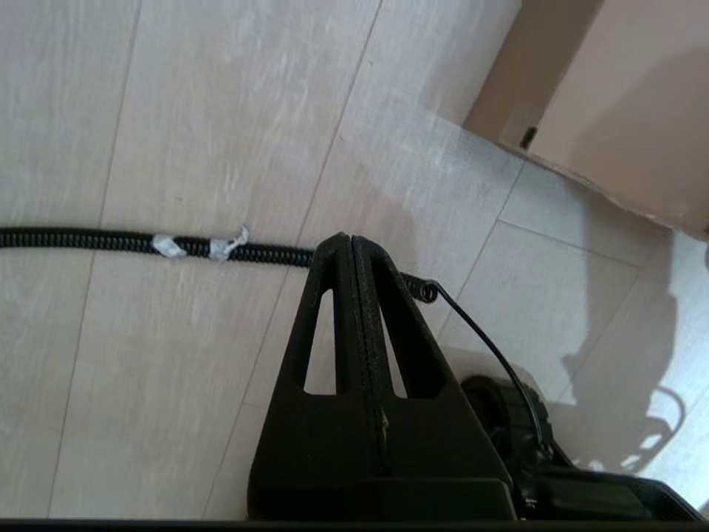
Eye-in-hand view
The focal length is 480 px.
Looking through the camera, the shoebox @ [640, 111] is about 517 mm away.
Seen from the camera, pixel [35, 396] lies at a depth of 542 mm.
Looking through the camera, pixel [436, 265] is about 554 mm away.
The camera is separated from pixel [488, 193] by 531 mm.
